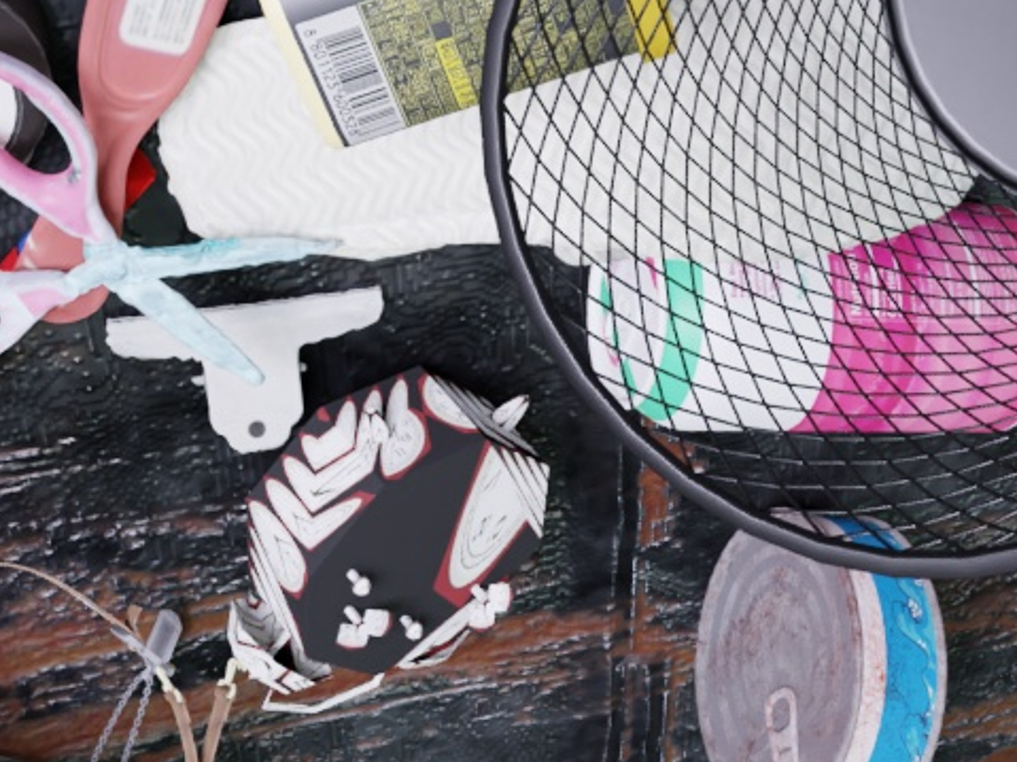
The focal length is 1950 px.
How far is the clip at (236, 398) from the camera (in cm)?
72.9
